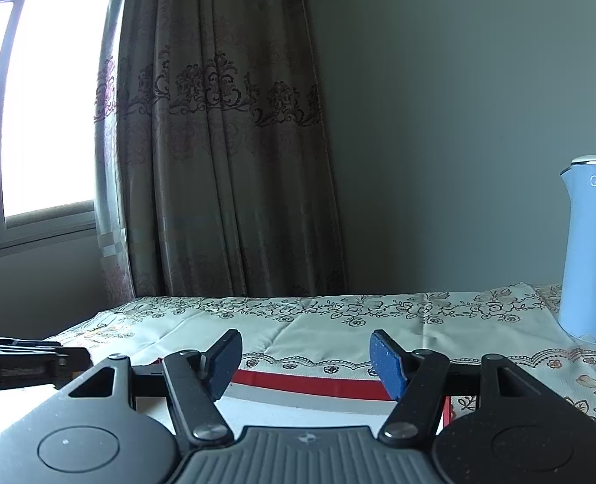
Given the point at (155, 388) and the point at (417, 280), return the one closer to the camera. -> the point at (155, 388)
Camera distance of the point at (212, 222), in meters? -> 0.953 m
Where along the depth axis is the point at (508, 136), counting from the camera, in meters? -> 0.815 m
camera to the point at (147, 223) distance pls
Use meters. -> 0.821 m
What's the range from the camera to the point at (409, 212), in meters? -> 1.116 m
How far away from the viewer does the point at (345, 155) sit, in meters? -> 1.271 m
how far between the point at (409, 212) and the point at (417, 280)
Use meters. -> 0.252 m
